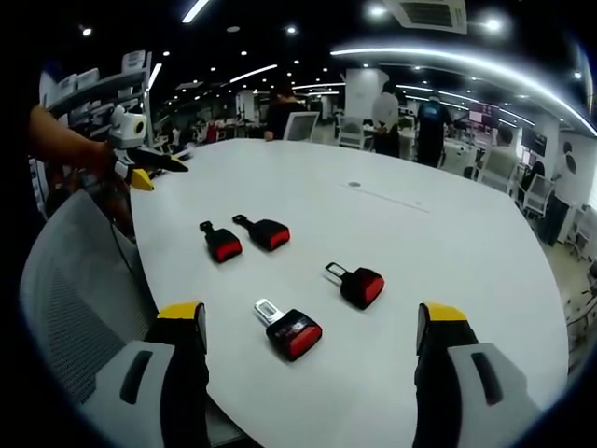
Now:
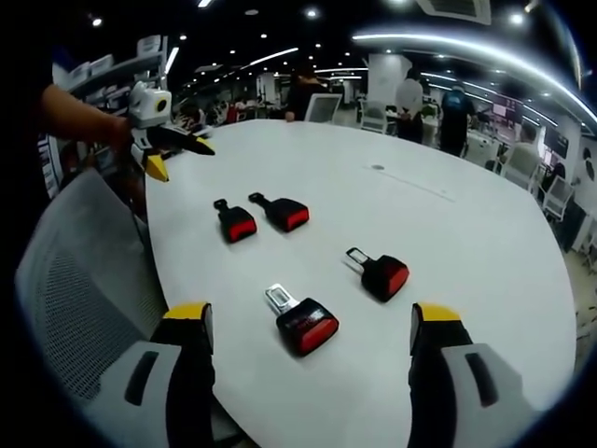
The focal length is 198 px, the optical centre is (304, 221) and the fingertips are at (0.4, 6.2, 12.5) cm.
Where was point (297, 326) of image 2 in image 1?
[285, 334]
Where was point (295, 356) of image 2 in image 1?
[284, 361]
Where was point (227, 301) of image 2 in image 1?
[218, 315]
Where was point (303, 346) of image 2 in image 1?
[291, 352]
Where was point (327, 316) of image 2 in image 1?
[311, 324]
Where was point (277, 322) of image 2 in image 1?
[267, 332]
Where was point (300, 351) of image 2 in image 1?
[289, 357]
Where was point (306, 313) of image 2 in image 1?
[292, 322]
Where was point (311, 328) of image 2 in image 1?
[297, 334]
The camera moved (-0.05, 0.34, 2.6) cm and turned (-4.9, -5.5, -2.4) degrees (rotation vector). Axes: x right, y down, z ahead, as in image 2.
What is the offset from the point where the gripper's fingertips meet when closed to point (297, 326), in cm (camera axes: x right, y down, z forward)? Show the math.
Match in image 1: (285, 334)
Lens distortion: too large to triangulate
Depth: about 16.7 cm
Right of the camera: about -0.6 cm
Down from the camera: about 9.9 cm
From the fingertips = (right, down, depth) - fingertips = (-0.6, 9.9, 16.7) - (0.4, 6.2, 12.5) = (-1.0, 3.7, 4.2) cm
Between the fingers? no
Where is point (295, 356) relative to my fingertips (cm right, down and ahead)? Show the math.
Match in image 1: (284, 361)
Lens distortion: too large to triangulate
Depth: about 16.4 cm
Right of the camera: about -0.9 cm
Down from the camera: about 13.5 cm
From the fingertips = (right, down, depth) - fingertips = (-0.9, 13.5, 16.4) - (0.4, 6.2, 12.5) = (-1.3, 7.3, 3.9) cm
Between the fingers? no
